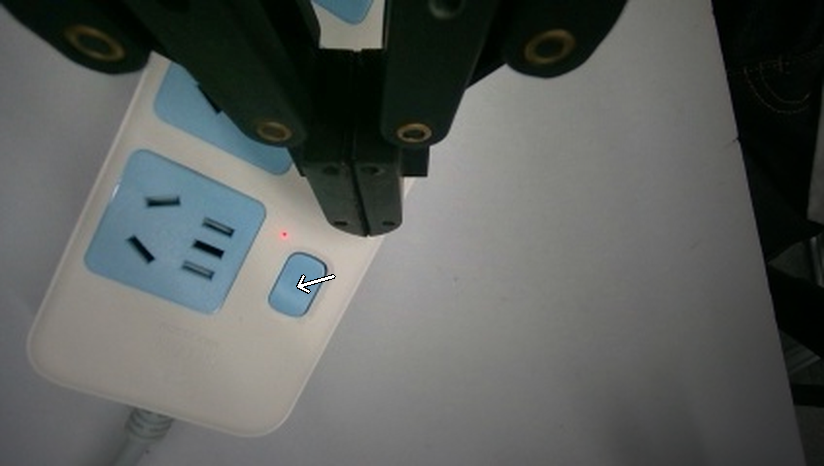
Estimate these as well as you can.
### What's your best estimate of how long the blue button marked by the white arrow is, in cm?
1.8

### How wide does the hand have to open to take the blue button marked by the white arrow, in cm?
1.2

